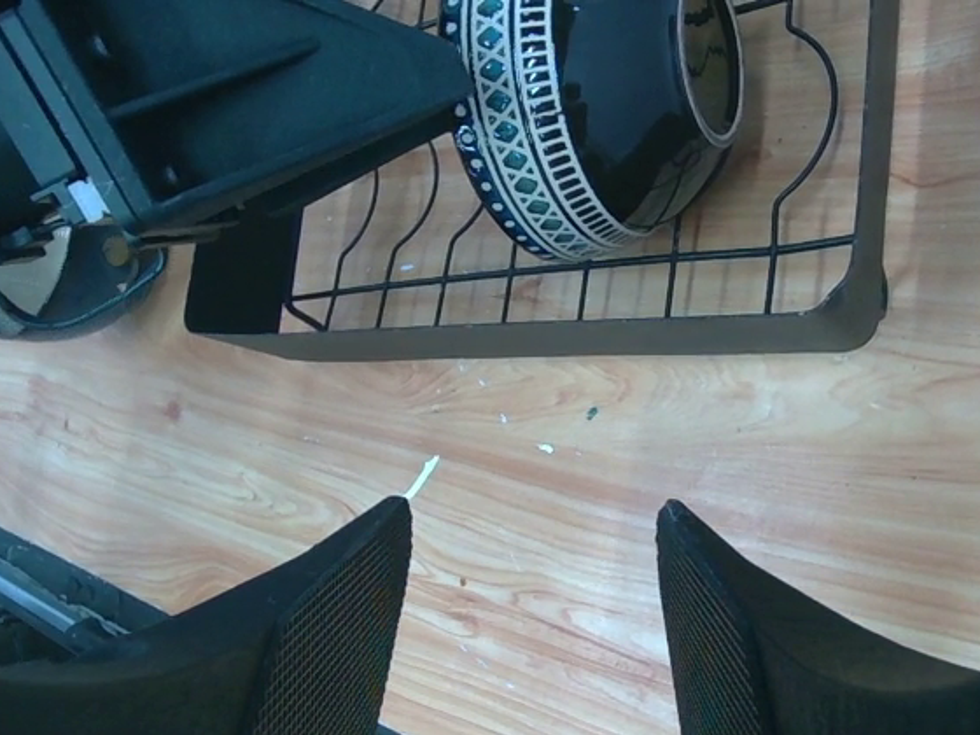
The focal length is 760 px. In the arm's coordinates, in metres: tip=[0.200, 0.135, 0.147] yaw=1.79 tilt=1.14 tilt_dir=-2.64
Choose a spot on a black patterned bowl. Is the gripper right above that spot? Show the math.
Black patterned bowl: at (602, 112)
Spot straight below the gripper: (753, 536)
Error right in the picture ≈ -0.005 m
Error up in the picture ≈ 0.112 m
Picture right, in the arm's axes = (cos(yaw), sin(yaw)) = (cos(1.79), sin(1.79)) = (-0.217, 0.976)
Picture up, in the arm's axes = (-sin(yaw), cos(yaw)) = (-0.976, -0.217)
Move = error right × picture right + error up × picture up = -0.005 × (-0.217, 0.976) + 0.112 × (-0.976, -0.217) = (-0.108, -0.029) m
Target = tip + move = (0.200, 0.135) + (-0.108, -0.029) = (0.092, 0.106) m
Length of the move = √((-0.108)² + (-0.029)²) = 0.112 m
Lined up (within 0.02 m)? 0.112 ≥ 0.02, so no
